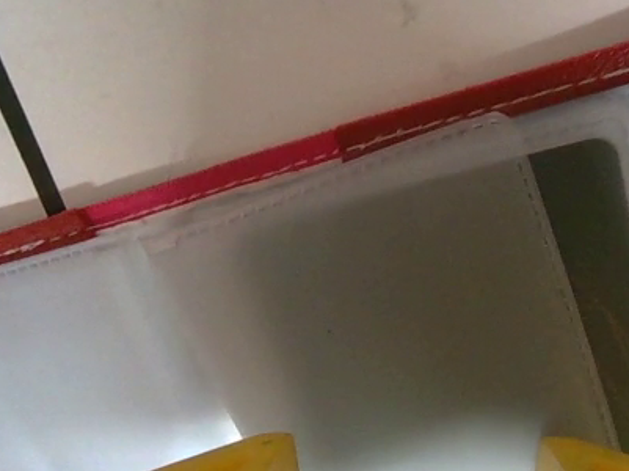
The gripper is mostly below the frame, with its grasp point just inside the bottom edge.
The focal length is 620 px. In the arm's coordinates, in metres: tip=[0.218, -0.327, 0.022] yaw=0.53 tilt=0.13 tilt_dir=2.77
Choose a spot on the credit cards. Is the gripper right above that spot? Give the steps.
Credit cards: pixel (598, 283)
Going straight down, the gripper lands at: (417, 446)
Error right in the image ≈ 0.025 m
Error up in the image ≈ 0.029 m
Image right, in the arm's axes = (cos(yaw), sin(yaw)) = (cos(0.53), sin(0.53)) = (0.863, 0.506)
Image up, in the arm's axes = (-sin(yaw), cos(yaw)) = (-0.506, 0.863)
Move = error right × image right + error up × image up = 0.025 × (0.863, 0.506) + 0.029 × (-0.506, 0.863) = (0.007, 0.038) m
Target = tip + move = (0.218, -0.327) + (0.007, 0.038) = (0.225, -0.289) m
Distance to move = √(0.007² + 0.038²) = 0.039 m
Lined up (within 0.02 m)? 0.039 ≥ 0.02, so no
